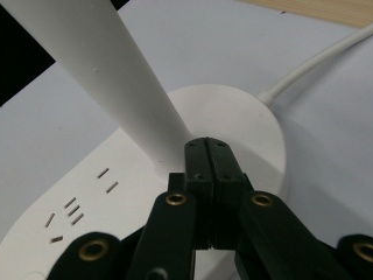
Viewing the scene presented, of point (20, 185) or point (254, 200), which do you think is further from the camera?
point (20, 185)

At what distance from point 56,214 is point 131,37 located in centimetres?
11.1

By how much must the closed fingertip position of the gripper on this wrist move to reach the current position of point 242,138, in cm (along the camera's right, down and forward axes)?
(2.2, -0.7, 1.1)

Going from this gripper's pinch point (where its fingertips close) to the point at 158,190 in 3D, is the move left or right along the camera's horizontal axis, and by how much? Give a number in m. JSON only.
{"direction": "left", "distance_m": 0.019}

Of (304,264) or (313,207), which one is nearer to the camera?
(304,264)

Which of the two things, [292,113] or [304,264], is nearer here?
[304,264]

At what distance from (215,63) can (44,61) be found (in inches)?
11.03

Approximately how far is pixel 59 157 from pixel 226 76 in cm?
15.5

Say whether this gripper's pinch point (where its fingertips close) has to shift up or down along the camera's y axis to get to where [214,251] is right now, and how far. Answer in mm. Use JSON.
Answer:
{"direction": "down", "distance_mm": 31}

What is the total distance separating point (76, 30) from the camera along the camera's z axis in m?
0.063

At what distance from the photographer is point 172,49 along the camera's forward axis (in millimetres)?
239

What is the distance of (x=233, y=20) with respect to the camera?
9.05 inches

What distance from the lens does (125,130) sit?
9.8 cm

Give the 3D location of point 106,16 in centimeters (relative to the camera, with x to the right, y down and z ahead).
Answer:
(-2.1, -3.3, 6.6)

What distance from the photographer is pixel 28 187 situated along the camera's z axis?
207mm

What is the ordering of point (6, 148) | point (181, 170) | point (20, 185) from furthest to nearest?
point (6, 148)
point (20, 185)
point (181, 170)

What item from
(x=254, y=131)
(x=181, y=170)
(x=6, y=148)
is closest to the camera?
(x=181, y=170)

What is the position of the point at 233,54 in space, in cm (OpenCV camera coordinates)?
(3.8, -6.9, 20.5)

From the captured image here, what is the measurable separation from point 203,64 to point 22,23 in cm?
16.4

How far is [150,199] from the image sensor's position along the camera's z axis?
0.122m

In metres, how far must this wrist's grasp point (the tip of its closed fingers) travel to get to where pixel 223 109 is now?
0.037

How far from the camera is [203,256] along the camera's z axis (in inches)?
3.49

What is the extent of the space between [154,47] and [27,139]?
0.157 meters

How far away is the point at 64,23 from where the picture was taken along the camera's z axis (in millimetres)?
61

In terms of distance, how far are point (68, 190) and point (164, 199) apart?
0.101 metres

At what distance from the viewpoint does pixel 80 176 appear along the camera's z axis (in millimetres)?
148

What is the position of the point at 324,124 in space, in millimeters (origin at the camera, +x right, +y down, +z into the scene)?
(78, -9, 146)
